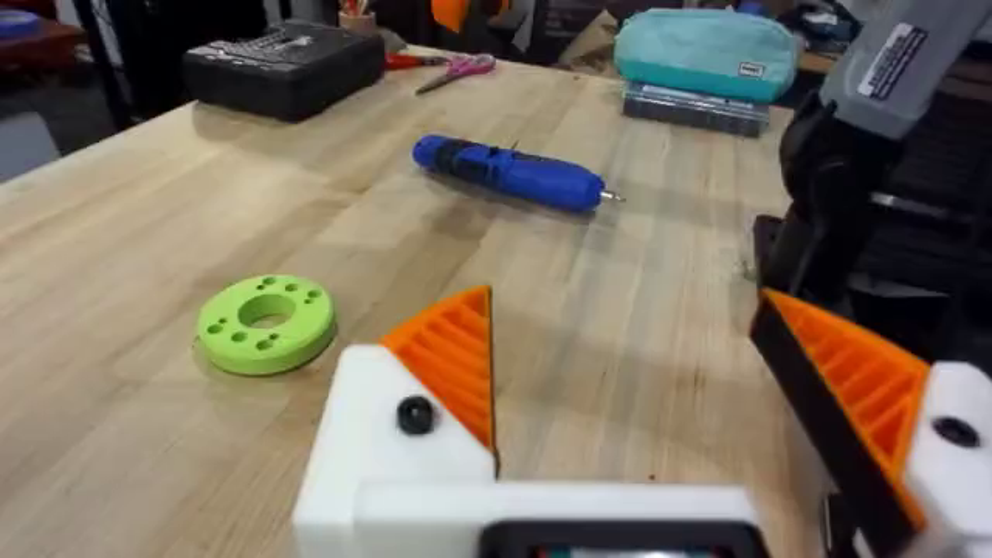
**The screwdriver, length end to end?
[1] 13 inches
[2] 9 inches**
[2] 9 inches

**Determine whether the screwdriver is narrower than 4.1 inches.
[1] No
[2] Yes**
[2] Yes

**Where along the depth axis is the teal pouch, counting from the camera?
[1] 29 inches
[2] 18 inches**
[1] 29 inches

**Estimate depth: the screwdriver.
[1] 22 inches
[2] 41 inches**
[1] 22 inches

